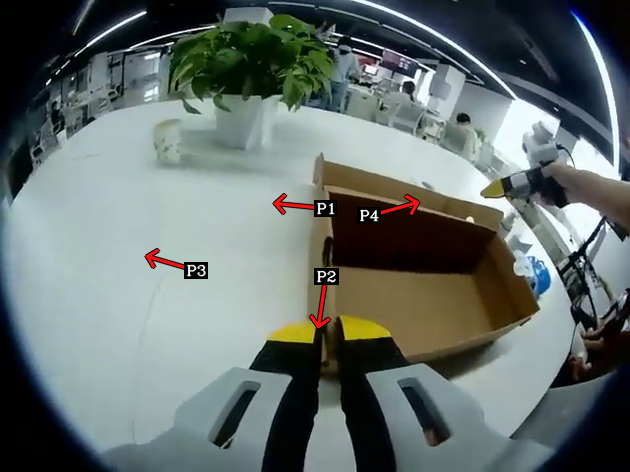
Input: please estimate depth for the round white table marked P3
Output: About 7.4 inches
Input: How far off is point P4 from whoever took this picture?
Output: About 15.2 inches
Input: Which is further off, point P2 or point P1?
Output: Point P1
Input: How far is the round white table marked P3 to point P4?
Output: About 18.1 inches
